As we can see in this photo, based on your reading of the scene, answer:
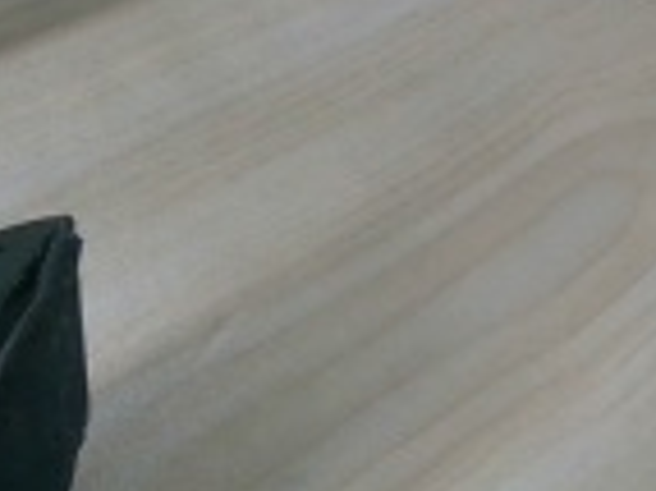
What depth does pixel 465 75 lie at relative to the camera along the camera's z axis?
0.175 m

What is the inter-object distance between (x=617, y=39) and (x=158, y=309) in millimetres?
111

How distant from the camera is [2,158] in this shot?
13.6 cm

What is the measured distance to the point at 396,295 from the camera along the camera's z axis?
152mm

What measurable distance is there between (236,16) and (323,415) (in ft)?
0.219

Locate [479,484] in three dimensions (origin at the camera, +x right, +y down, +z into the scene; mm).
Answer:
(22, 34, 144)

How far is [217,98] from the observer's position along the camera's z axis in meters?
0.154

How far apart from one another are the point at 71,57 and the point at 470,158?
67 millimetres

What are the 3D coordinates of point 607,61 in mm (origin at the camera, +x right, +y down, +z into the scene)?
(54, -36, 191)

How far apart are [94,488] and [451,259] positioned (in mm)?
66

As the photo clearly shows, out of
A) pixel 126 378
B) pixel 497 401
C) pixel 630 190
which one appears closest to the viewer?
pixel 126 378

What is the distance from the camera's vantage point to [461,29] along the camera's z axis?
0.180m

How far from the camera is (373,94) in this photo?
0.544 ft

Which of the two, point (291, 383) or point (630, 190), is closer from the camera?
point (291, 383)

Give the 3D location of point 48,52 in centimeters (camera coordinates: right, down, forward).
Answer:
(-4.1, -2.9, 14.6)

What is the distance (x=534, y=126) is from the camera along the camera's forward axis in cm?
17.7

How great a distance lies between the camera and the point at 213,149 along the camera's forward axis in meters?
0.150

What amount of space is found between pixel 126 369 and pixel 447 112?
0.073m

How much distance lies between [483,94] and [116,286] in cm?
7.6

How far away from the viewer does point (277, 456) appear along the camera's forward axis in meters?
0.134

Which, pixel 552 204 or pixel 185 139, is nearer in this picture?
pixel 185 139

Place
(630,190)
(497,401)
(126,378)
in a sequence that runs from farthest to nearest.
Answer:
(630,190), (497,401), (126,378)

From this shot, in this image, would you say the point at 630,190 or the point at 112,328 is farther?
the point at 630,190
